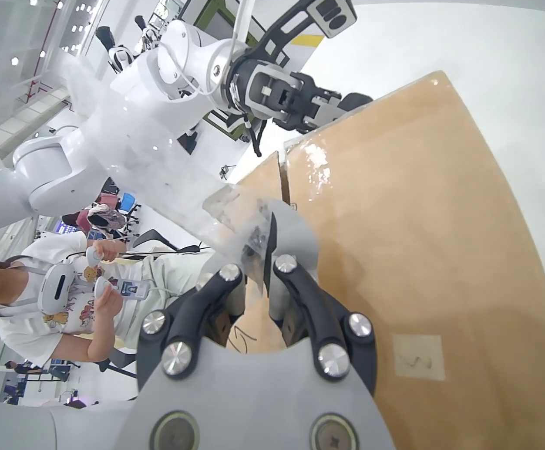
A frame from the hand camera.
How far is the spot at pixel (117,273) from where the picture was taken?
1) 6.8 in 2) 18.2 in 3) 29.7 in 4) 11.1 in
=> 3
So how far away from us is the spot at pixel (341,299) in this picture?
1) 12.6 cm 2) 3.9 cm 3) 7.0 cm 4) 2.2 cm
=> 1
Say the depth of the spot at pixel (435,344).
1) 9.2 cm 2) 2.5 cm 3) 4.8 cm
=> 1
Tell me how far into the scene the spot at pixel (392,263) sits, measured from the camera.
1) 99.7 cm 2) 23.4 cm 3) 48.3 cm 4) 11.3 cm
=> 4
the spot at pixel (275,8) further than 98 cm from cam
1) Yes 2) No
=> 1
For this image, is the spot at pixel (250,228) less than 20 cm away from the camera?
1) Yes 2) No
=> 1
